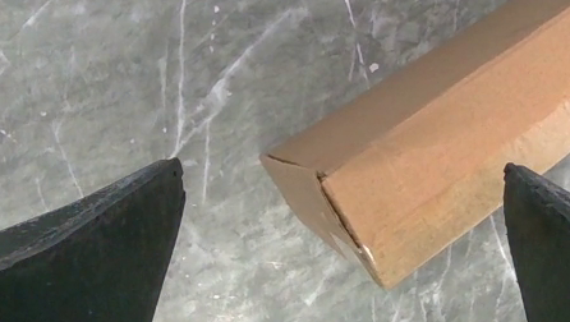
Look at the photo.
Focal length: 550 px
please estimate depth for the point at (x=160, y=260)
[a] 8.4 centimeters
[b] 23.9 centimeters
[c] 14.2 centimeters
c
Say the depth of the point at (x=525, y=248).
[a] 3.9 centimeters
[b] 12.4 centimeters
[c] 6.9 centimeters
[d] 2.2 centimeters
b
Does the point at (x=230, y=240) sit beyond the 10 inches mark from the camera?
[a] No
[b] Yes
b
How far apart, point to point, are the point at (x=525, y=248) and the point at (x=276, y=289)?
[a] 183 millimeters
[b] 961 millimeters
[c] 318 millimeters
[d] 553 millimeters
c
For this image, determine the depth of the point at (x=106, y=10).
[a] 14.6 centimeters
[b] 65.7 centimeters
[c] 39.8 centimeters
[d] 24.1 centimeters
c
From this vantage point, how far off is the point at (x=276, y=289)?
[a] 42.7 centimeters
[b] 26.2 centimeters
a
